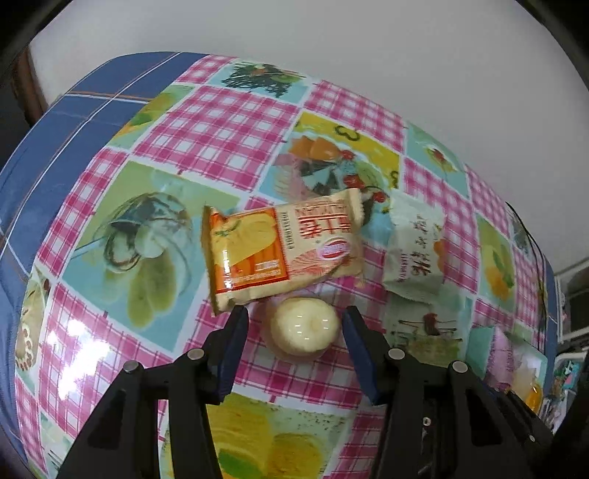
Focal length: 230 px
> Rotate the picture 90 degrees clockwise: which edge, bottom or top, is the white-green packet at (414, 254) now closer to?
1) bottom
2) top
1
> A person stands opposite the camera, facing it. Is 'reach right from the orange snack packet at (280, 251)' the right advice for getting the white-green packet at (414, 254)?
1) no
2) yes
1
